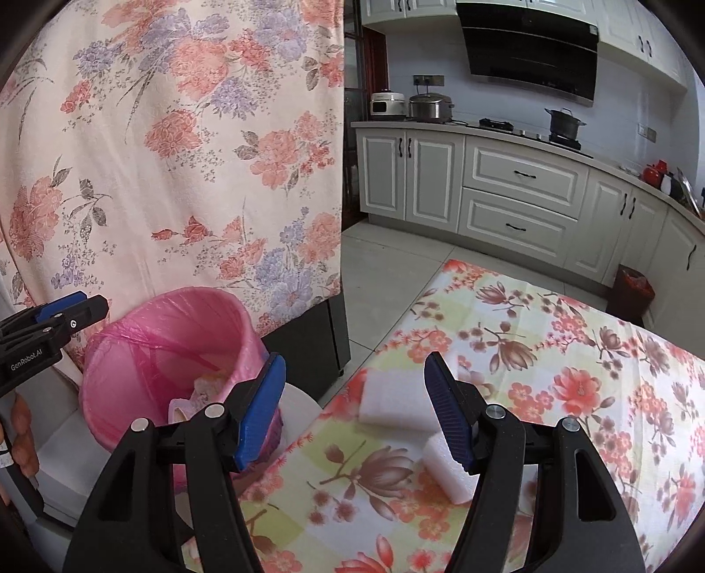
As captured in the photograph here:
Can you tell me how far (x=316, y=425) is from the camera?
0.246 m

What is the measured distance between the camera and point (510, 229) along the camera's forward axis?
1.396m

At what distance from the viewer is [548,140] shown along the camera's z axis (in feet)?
3.683

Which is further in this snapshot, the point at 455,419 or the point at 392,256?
the point at 392,256

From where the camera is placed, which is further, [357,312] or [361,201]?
[361,201]

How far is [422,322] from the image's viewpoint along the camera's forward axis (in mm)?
347

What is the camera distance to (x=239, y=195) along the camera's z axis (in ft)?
1.331

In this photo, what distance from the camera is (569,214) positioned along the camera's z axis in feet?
3.652

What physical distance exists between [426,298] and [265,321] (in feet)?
1.090

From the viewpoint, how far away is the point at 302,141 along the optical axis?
46.8cm

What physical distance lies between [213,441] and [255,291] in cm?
46.0

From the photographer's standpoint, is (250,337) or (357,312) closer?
(250,337)

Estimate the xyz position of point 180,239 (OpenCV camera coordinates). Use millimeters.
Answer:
(-266, -79, 351)

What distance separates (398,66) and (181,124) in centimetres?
218.2

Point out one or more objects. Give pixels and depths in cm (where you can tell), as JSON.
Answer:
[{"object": "dark red bin", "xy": [632, 290]}, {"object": "floral tablecloth", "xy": [573, 353], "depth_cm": 27.0}]

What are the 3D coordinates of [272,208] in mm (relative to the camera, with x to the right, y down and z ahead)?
(-152, -155, 479)

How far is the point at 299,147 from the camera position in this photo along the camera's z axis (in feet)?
1.539

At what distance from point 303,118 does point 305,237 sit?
255 millimetres
